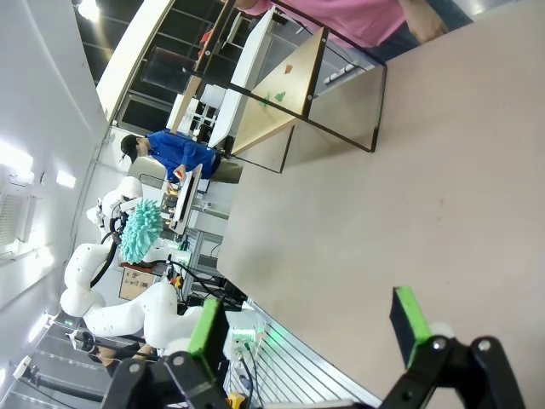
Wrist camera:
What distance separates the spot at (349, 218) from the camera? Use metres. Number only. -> 0.551
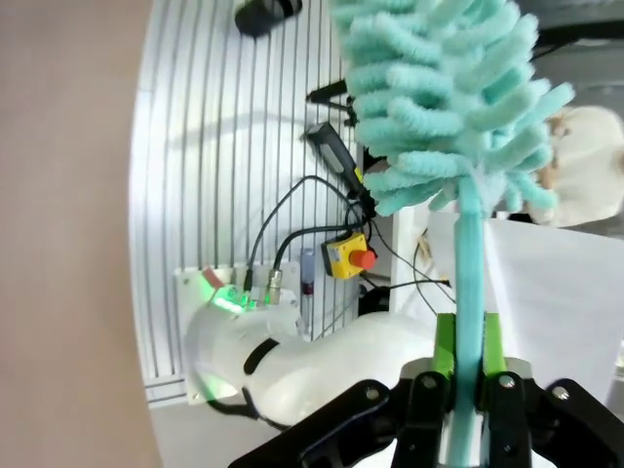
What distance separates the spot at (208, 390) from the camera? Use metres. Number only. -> 0.510
